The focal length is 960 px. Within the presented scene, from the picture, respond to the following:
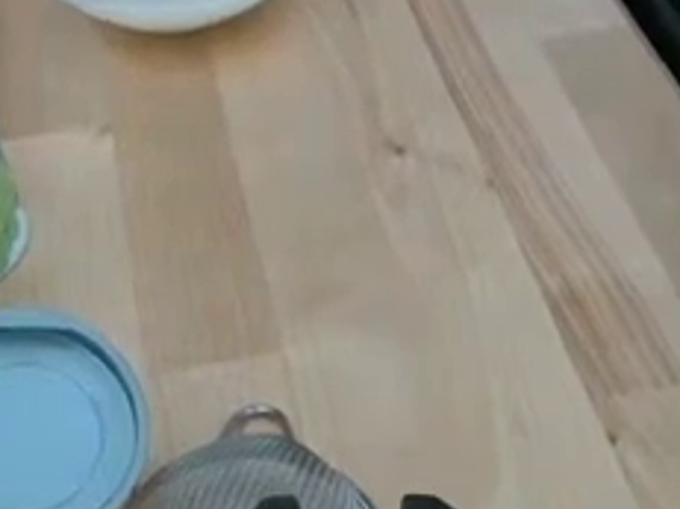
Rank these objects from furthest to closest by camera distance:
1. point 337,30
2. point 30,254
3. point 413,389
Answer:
1. point 337,30
2. point 30,254
3. point 413,389

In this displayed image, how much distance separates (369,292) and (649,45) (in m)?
0.190

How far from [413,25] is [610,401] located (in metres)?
0.209

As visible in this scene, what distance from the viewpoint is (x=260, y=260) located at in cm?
35.4

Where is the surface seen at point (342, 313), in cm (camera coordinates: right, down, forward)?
(0.0, 2.1, 33.8)

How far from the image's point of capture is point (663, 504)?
291mm

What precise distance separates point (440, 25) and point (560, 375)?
0.635 ft

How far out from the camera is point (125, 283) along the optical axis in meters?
0.344

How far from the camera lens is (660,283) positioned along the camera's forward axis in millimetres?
351

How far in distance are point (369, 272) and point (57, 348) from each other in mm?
136

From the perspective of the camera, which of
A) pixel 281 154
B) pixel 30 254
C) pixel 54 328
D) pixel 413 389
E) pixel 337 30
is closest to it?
pixel 54 328

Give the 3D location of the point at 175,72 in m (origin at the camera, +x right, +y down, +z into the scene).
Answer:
(-0.073, -0.079, 0.426)

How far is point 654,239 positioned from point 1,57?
29.0 centimetres

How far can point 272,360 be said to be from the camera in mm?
323

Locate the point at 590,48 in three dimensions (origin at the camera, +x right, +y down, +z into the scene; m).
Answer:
(0.108, -0.089, 0.441)

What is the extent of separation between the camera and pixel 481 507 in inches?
11.36

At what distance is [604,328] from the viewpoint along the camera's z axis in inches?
13.26

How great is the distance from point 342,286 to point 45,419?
0.446 feet

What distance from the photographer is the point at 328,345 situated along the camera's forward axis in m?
0.328

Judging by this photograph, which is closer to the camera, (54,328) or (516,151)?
(54,328)

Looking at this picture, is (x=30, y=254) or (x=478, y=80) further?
(x=478, y=80)

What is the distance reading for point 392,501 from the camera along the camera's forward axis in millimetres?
289

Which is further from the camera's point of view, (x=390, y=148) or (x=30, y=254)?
(x=390, y=148)
